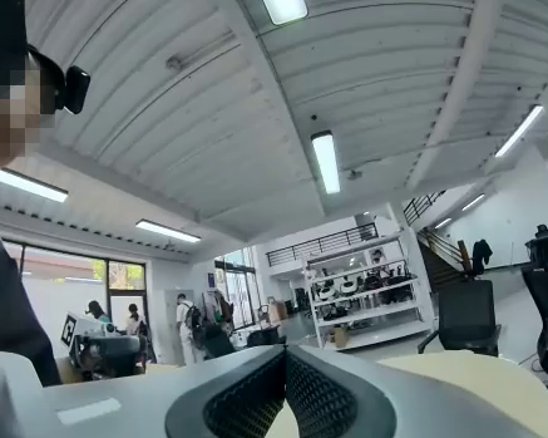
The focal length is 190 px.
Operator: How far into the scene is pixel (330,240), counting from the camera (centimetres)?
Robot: 548.3 cm.
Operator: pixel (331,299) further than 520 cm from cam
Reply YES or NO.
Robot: NO.
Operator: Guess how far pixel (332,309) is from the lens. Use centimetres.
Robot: 317.1 cm.
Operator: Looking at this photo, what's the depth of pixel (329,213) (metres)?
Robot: 3.983 m.
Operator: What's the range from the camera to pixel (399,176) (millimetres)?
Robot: 3193 mm.
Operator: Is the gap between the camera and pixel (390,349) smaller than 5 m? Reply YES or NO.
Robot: YES.
